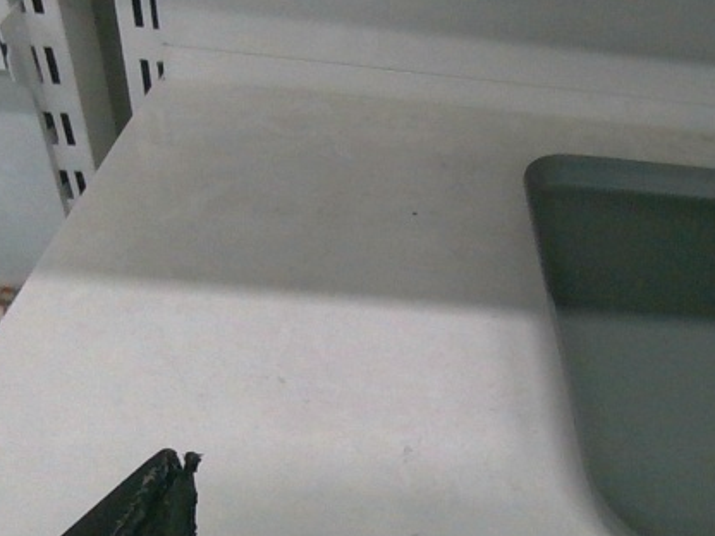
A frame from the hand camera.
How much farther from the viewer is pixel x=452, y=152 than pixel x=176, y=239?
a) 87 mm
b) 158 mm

a)

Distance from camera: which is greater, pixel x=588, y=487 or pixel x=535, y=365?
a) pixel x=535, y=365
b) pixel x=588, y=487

a)

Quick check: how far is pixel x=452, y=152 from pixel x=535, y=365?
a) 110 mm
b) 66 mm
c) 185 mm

c)

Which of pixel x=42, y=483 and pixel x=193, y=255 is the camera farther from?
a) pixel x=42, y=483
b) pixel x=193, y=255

b)

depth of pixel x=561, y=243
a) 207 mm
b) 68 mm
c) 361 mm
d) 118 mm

c)

